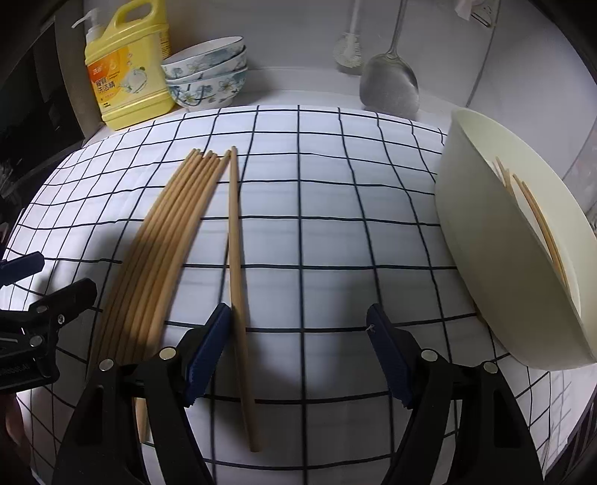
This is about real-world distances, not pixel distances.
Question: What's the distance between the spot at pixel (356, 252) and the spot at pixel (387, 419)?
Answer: About 0.106 meters.

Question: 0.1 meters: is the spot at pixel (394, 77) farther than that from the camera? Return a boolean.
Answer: True

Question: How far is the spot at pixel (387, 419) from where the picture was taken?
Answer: About 0.093 meters.

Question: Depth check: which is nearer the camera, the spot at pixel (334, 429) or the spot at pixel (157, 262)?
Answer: The spot at pixel (334, 429).

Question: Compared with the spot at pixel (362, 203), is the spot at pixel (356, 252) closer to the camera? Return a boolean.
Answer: True

